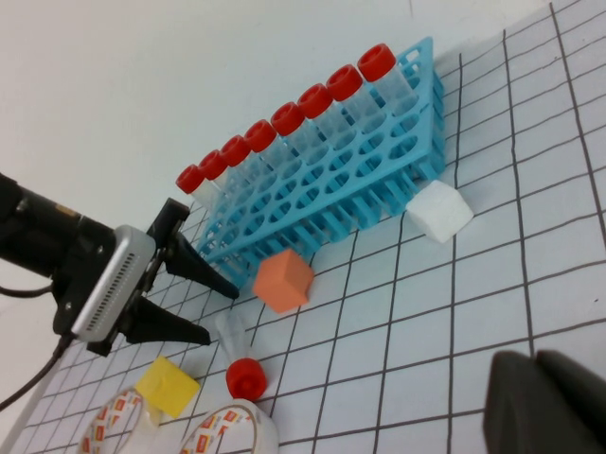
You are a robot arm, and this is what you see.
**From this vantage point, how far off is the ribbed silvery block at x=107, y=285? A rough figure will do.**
40 centimeters

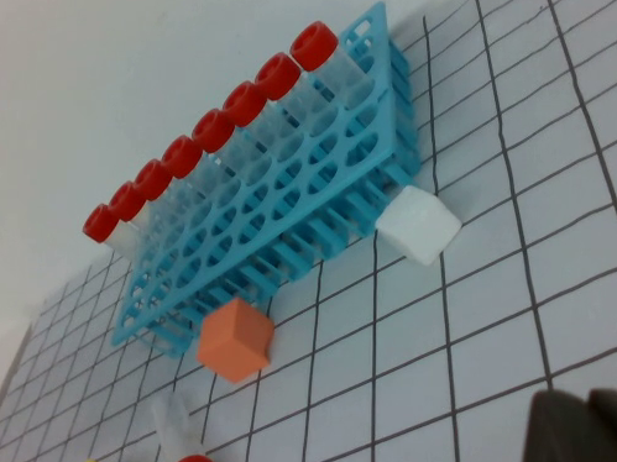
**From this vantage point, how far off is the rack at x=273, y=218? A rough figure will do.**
49 centimeters

